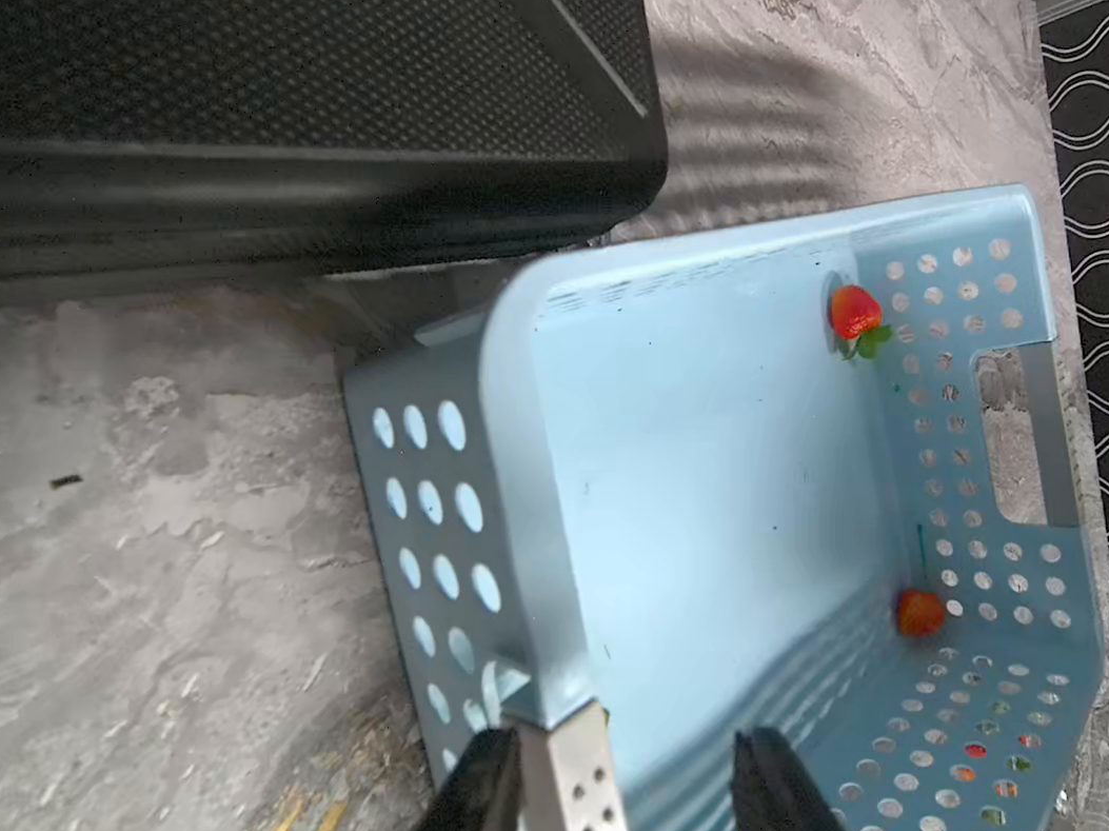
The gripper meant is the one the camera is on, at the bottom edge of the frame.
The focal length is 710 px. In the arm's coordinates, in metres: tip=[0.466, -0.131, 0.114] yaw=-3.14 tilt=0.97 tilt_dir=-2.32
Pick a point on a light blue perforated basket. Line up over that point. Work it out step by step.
Light blue perforated basket: pixel (667, 496)
Going straight down, the gripper lands at: (336, 672)
Gap right in the image: about 0.106 m
Gap up in the image: about 0.041 m
Image right, in the arm's axes = (cos(yaw), sin(yaw)) = (cos(-3.14), sin(-3.14)) = (-1.000, -0.002)
Image up, in the arm's axes = (-sin(yaw), cos(yaw)) = (0.002, -1.000)
Move = gap right * image right + gap up * image up = 0.106 * (-1.000, -0.002) + 0.041 * (0.002, -1.000) = (-0.106, -0.041) m
Target = tip + move = (0.466, -0.131) + (-0.106, -0.041) = (0.360, -0.172) m
Length of the move = sqrt((-0.106)^2 + (-0.041)^2) = 0.114 m
Lined up before moving (within 0.02 m)? 0.114 >= 0.02, so no
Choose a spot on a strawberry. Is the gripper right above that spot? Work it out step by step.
Strawberry: pixel (856, 312)
Going straight down, the gripper lands at: (336, 672)
Gap right in the image: about 0.213 m
Gap up in the image: about 0.119 m
Image right, in the arm's axes = (cos(yaw), sin(yaw)) = (cos(-3.14), sin(-3.14)) = (-1.000, -0.002)
Image up, in the arm's axes = (-sin(yaw), cos(yaw)) = (0.002, -1.000)
Move = gap right * image right + gap up * image up = 0.213 * (-1.000, -0.002) + 0.119 * (0.002, -1.000) = (-0.213, -0.119) m
Target = tip + move = (0.466, -0.131) + (-0.213, -0.119) = (0.253, -0.250) m
Length of the move = sqrt((-0.213)^2 + (-0.119)^2) = 0.244 m
Lined up (within 0.02 m)? 0.244 >= 0.02, so no
